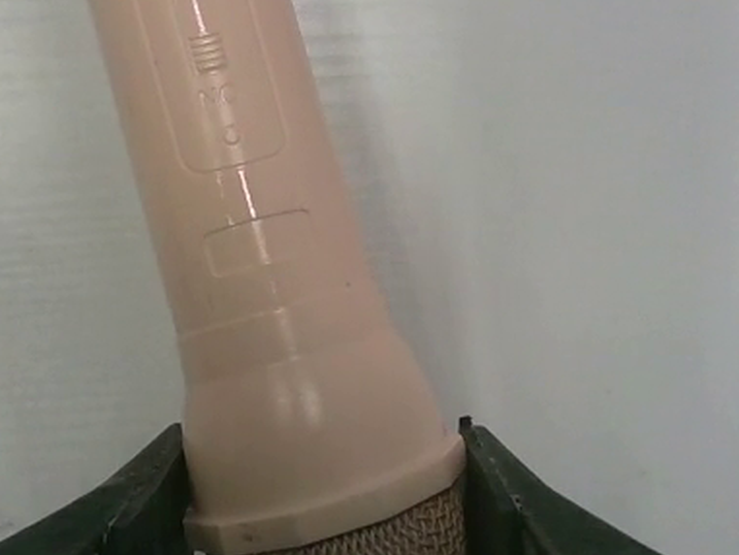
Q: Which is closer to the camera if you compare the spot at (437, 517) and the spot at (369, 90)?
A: The spot at (437, 517).
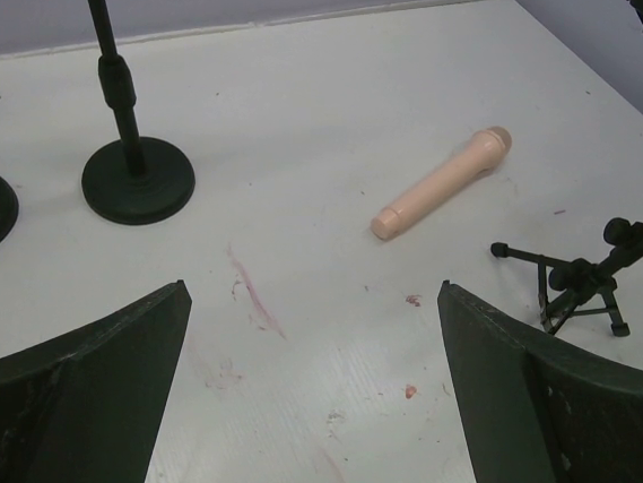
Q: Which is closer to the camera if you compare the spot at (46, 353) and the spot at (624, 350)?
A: The spot at (46, 353).
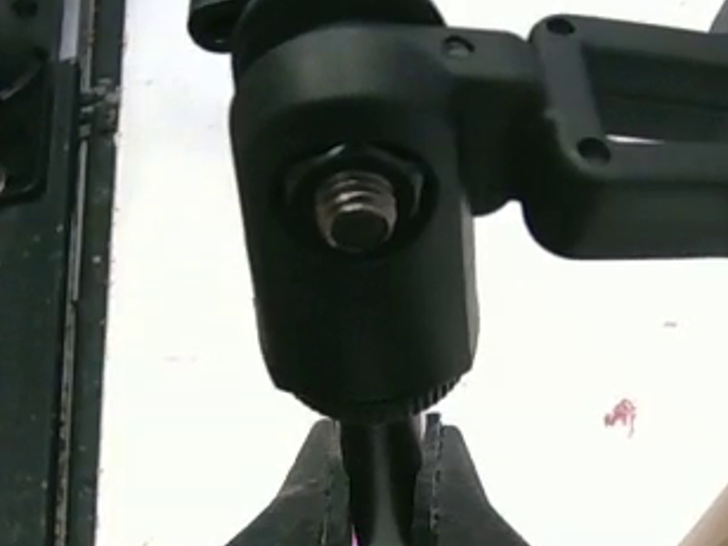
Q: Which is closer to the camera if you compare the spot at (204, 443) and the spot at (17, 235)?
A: The spot at (204, 443).
